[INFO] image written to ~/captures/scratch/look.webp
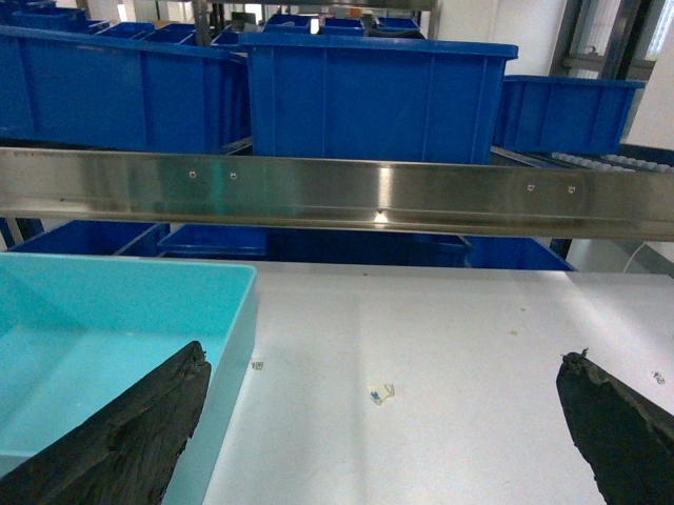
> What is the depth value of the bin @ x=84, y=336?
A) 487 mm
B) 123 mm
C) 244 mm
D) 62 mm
A) 487 mm
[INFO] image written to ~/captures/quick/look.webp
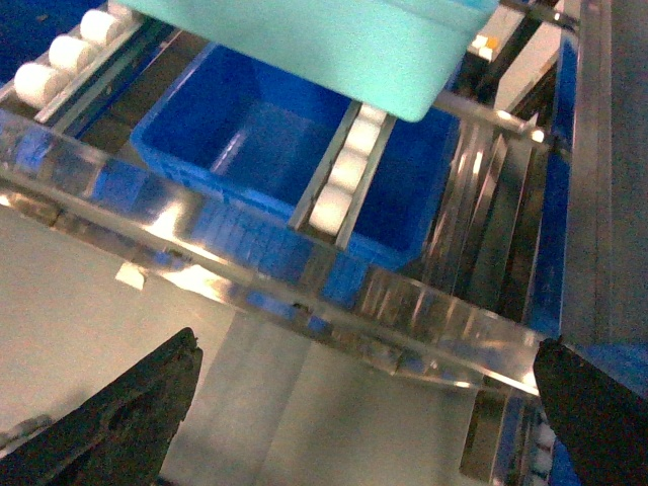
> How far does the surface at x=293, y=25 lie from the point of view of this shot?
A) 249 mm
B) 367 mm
A) 249 mm
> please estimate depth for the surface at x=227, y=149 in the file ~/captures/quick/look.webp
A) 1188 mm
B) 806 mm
B) 806 mm
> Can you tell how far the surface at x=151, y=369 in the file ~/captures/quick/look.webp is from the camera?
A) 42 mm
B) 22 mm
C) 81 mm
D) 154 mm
C) 81 mm
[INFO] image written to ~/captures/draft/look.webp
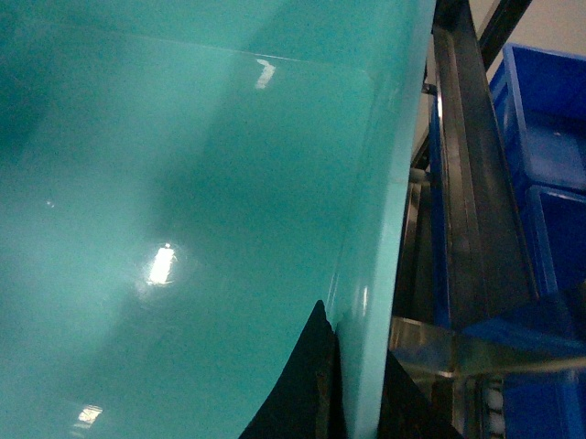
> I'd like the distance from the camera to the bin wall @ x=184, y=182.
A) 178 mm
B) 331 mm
A) 178 mm
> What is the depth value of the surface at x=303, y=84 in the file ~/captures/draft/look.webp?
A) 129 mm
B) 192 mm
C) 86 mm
B) 192 mm
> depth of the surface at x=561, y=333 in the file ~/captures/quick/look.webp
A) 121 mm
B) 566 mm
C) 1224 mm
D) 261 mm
D) 261 mm
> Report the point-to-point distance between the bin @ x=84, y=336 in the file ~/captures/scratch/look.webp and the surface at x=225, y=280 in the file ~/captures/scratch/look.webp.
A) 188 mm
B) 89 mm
A) 188 mm
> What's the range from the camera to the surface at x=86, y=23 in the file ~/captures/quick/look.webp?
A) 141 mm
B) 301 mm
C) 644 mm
B) 301 mm
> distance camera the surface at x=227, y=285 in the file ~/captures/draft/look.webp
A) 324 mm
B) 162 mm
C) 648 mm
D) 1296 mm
B) 162 mm
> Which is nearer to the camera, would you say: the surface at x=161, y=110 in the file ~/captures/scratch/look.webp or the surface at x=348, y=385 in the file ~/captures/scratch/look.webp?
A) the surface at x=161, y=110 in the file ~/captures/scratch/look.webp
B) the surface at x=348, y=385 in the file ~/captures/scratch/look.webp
B) the surface at x=348, y=385 in the file ~/captures/scratch/look.webp
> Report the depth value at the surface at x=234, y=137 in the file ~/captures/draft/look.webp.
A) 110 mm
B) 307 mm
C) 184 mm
C) 184 mm
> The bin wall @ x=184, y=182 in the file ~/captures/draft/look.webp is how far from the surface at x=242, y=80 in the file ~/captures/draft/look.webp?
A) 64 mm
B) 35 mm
A) 64 mm
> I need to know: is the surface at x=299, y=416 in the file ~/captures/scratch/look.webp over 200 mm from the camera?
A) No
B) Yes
B) Yes
